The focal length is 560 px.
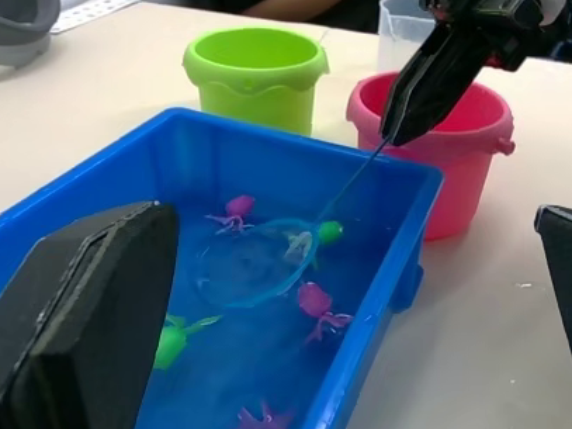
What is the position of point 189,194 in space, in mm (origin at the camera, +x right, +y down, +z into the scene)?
(-70, -15, 405)

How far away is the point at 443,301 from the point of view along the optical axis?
1.133 feet

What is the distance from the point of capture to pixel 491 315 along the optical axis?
335 millimetres

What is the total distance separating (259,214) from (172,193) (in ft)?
0.213

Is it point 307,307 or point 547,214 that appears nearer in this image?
point 547,214

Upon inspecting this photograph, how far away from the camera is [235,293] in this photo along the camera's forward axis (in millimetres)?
344

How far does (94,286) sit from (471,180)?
12.63 inches

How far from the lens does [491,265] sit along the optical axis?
376 mm

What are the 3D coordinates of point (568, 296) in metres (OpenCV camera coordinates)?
(0.047, 0.014, 0.089)

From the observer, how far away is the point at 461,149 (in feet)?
1.086

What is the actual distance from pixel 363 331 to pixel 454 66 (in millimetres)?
155

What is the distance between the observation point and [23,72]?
68.1cm

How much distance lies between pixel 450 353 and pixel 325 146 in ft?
0.470

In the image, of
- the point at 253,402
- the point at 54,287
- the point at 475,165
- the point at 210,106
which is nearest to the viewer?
the point at 54,287

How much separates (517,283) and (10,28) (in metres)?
0.607

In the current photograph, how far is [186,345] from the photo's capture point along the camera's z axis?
30.3 centimetres

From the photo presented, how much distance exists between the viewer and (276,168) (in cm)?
36.5

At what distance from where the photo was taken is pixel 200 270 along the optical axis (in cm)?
36.5

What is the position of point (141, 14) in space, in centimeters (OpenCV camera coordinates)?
(-22.7, -31.3, 87.4)

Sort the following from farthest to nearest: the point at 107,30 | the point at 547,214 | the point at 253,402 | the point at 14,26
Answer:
the point at 107,30 > the point at 14,26 > the point at 253,402 > the point at 547,214

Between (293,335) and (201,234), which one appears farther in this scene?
(201,234)

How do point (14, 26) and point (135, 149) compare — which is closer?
point (135, 149)

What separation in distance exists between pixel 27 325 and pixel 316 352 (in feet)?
0.820
